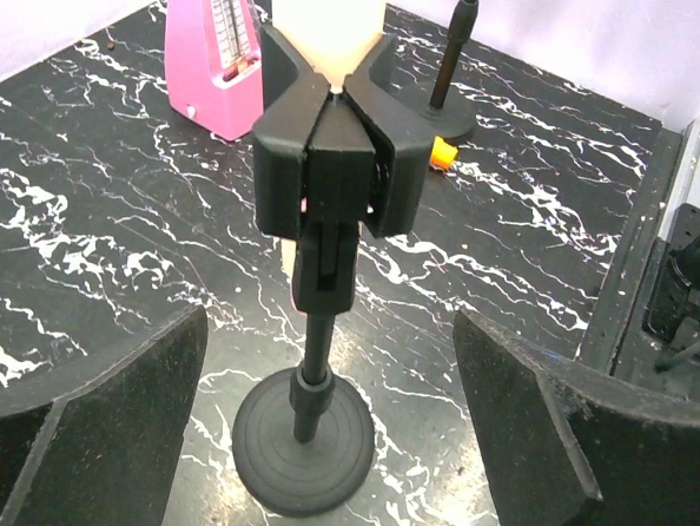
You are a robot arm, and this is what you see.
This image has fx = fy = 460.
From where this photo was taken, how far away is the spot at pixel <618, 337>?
Estimated at 44.8 cm.

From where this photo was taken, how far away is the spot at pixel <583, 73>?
Estimated at 66.6 cm.

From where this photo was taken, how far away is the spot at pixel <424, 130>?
Estimated at 9.9 cm.

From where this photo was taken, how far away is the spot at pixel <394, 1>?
Estimated at 74.3 cm.

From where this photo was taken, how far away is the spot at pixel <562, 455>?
Estimated at 8.3 cm.

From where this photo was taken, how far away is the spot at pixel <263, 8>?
Estimated at 68.2 cm.

